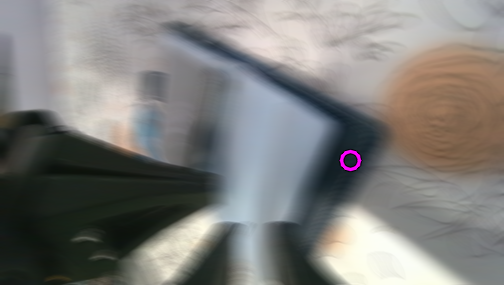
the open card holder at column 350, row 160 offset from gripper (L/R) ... right by 0.035 m
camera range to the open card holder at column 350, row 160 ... 0.096 m
